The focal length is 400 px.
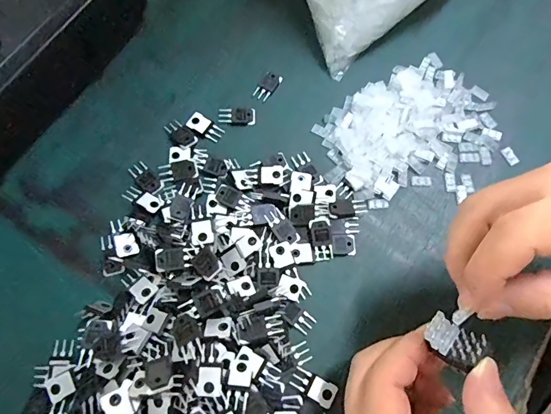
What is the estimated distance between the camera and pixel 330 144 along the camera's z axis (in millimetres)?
340

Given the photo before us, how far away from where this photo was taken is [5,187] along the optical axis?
0.32 metres

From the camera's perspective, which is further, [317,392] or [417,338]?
[317,392]

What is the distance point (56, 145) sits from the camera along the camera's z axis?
338 mm

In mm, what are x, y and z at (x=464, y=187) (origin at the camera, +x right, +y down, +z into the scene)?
(153, -15, 325)

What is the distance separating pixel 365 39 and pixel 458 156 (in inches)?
5.14

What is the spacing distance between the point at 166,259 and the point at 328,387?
14.1 cm

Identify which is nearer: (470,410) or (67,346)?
(470,410)

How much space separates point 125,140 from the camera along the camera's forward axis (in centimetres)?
34.3

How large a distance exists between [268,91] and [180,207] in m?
0.13

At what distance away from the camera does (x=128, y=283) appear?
0.28m

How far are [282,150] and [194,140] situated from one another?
2.94 inches

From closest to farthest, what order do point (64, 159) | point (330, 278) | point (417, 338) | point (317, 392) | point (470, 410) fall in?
point (470, 410) < point (417, 338) < point (317, 392) < point (330, 278) < point (64, 159)

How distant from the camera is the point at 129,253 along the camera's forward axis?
0.30 meters

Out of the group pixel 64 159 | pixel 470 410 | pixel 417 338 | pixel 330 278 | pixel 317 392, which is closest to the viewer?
pixel 470 410

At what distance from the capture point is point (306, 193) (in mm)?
310

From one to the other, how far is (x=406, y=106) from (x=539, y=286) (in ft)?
0.64

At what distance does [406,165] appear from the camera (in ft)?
1.09

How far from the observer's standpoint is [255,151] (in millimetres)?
337

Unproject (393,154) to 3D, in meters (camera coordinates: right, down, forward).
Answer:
(0.097, -0.043, 0.331)

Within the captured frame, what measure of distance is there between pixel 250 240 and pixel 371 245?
0.09 m

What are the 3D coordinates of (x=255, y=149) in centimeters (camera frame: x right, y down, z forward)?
(-1.7, -4.8, 33.8)
